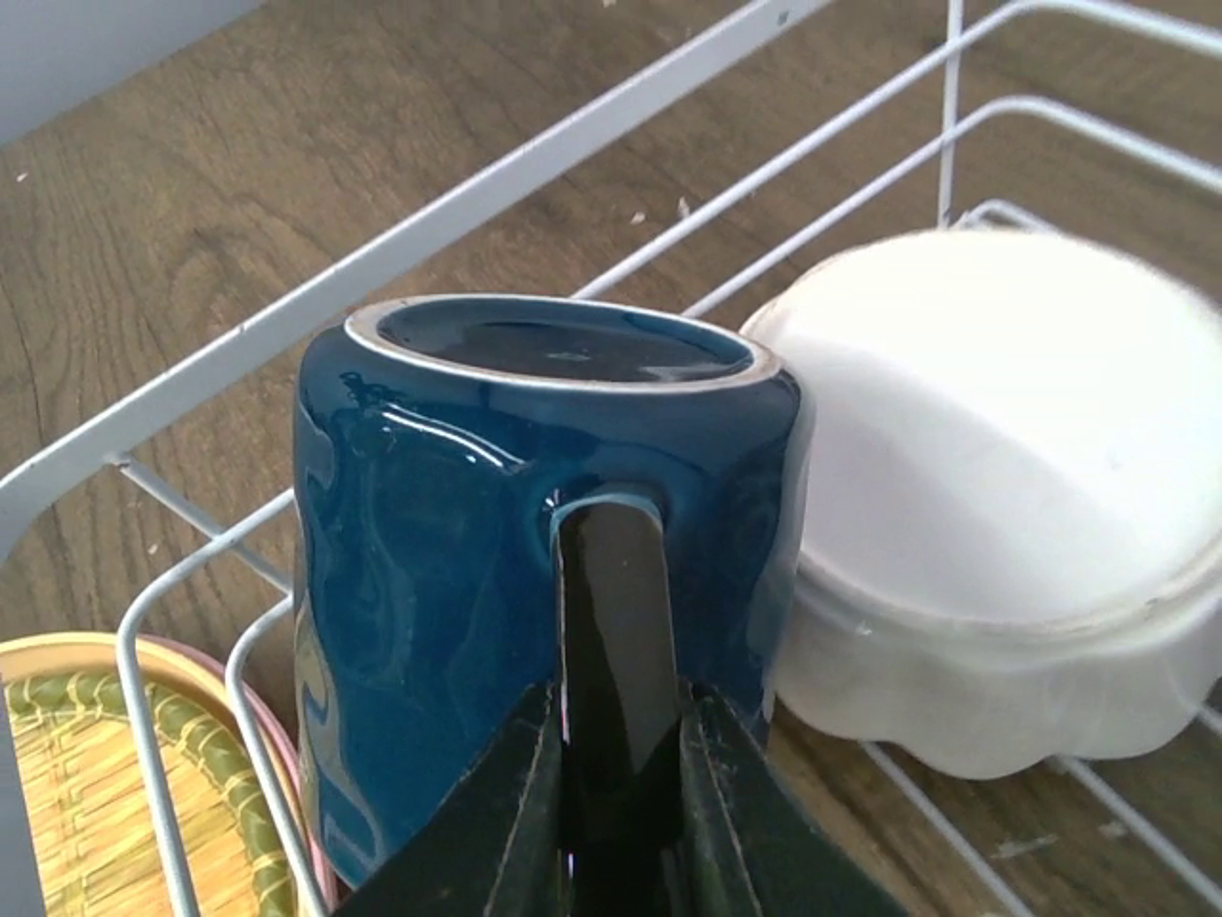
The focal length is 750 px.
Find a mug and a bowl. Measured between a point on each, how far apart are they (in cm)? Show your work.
Mug: pixel (440, 535), depth ≈ 10.1 cm
Bowl: pixel (995, 478), depth ≈ 15.7 cm
Gap across the image ≈ 10.5 cm
Depth gap = 15.7 − 10.1 = 5.6 cm
Distance = √(gap across the image² + depth gap²) = √(10.5² + 5.6²) = 11.9 cm
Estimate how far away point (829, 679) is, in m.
0.16
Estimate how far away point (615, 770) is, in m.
0.07
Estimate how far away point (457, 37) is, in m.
0.43
